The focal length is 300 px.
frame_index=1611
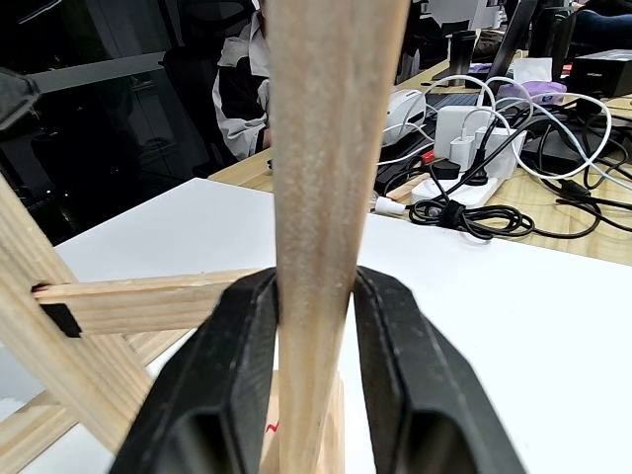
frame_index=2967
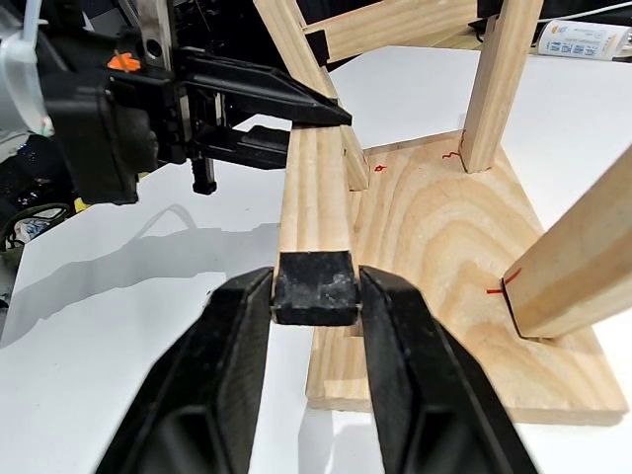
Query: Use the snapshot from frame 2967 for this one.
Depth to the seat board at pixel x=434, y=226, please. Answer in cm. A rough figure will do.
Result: I'd estimate 20cm.
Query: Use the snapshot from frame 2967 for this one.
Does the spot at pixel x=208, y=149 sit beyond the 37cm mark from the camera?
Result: No.
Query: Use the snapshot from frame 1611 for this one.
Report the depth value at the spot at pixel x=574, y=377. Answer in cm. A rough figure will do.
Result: Around 21cm.
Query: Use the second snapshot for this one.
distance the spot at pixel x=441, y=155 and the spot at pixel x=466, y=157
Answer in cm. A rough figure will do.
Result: Best guess: 3cm.
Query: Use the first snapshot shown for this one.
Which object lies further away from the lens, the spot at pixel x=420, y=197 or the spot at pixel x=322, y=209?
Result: The spot at pixel x=420, y=197 is further.
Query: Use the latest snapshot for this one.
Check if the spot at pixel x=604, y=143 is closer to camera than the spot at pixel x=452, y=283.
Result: No.
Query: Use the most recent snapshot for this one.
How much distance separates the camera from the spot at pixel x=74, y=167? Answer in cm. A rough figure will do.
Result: The camera is 14cm from the spot at pixel x=74, y=167.
